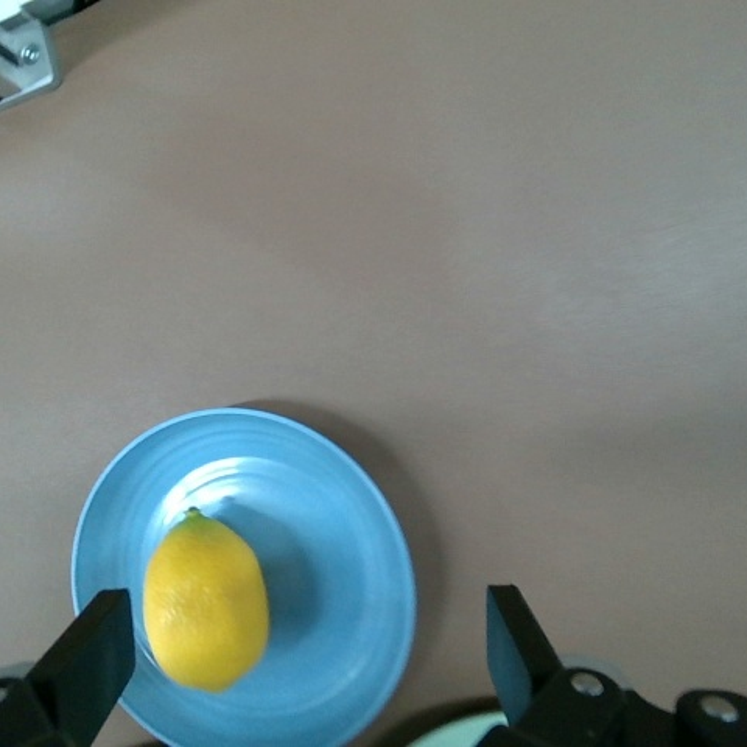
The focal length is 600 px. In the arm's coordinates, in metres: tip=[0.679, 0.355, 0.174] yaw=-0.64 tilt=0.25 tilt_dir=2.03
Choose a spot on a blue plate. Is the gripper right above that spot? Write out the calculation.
Blue plate: at (262, 473)
Where the gripper would land: (399, 482)
Gap right in the picture ≈ -0.074 m
Gap up in the picture ≈ 0.006 m
Picture right, in the arm's axes = (cos(yaw), sin(yaw)) = (cos(-0.64), sin(-0.64)) = (0.802, -0.597)
Picture up, in the arm's axes = (-sin(yaw), cos(yaw)) = (0.597, 0.802)
Move = gap right × picture right + gap up × picture up = -0.074 × (0.802, -0.597) + 0.006 × (0.597, 0.802) = (-0.056, 0.049) m
New position = tip + move = (0.679, 0.355) + (-0.056, 0.049) = (0.623, 0.404) m
Distance to move = √((-0.056)² + 0.049²) = 0.074 m
Lined up (within 0.02 m)? 0.074 ≥ 0.02, so no
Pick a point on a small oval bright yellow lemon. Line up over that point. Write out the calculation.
Small oval bright yellow lemon: at (203, 584)
Where the gripper would land: (399, 482)
Gap right in the picture ≈ -0.088 m
Gap up in the picture ≈ -0.041 m
Picture right, in the arm's axes = (cos(yaw), sin(yaw)) = (cos(-0.64), sin(-0.64)) = (0.802, -0.597)
Picture up, in the arm's axes = (-sin(yaw), cos(yaw)) = (0.597, 0.802)
Move = gap right × picture right + gap up × picture up = -0.088 × (0.802, -0.597) + (-0.041) × (0.597, 0.802) = (-0.095, 0.020) m
New position = tip + move = (0.679, 0.355) + (-0.095, 0.020) = (0.584, 0.375) m
Distance to move = √((-0.095)² + 0.020²) = 0.097 m
Already lined up (within 0.02 m)? 0.097 ≥ 0.02, so no
